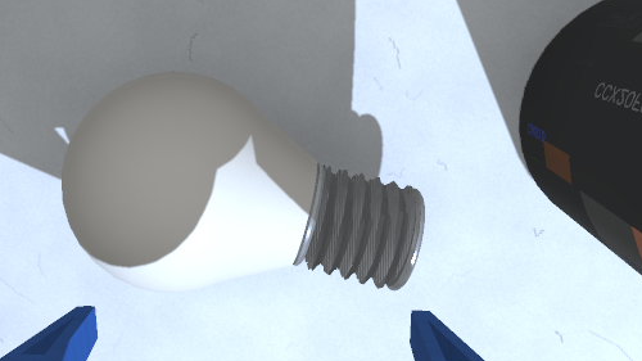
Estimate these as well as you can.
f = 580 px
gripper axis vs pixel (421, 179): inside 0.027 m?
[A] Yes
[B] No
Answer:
[B]
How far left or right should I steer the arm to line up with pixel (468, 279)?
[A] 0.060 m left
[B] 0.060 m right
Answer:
[B]
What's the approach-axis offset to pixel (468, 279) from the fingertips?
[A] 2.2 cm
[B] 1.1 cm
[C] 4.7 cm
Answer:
[C]
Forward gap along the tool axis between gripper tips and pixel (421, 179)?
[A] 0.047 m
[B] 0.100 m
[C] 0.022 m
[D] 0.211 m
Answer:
[A]
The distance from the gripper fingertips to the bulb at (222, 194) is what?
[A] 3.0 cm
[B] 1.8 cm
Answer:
[A]
